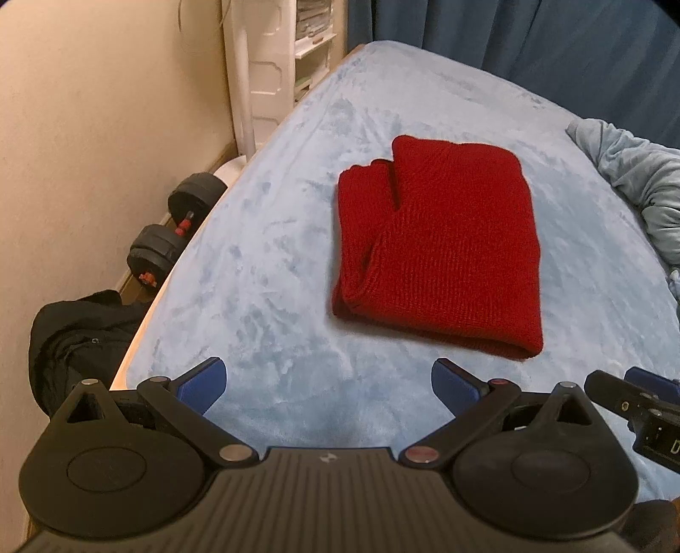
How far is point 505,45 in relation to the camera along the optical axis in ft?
2.874

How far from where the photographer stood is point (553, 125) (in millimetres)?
801

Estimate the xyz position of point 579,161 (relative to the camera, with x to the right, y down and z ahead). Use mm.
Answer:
(757, -373, 680)

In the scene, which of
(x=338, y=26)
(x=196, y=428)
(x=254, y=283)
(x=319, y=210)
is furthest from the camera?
(x=338, y=26)

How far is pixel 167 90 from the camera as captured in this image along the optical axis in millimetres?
674

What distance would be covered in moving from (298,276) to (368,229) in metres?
0.097

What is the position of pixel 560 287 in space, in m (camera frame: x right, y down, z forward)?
(0.363, 0.004, 0.402)

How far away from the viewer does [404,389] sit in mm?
300

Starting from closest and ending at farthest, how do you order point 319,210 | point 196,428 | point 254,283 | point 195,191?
point 196,428
point 254,283
point 319,210
point 195,191

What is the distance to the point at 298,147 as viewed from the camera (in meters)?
0.513

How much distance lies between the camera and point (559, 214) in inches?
19.89

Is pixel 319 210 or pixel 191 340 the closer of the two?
pixel 191 340

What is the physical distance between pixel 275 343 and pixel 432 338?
0.555 ft

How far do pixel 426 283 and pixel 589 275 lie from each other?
0.383 metres

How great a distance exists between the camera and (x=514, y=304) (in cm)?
31.1

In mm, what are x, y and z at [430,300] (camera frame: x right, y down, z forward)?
(101, 16, 307)

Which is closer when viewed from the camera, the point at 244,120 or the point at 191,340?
the point at 191,340

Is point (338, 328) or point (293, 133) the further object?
point (293, 133)

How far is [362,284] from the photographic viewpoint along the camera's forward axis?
31.4 centimetres

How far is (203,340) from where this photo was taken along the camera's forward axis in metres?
0.308

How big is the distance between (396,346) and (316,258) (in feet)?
0.460

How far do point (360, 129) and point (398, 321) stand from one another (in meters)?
0.426

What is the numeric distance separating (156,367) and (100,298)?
451 mm
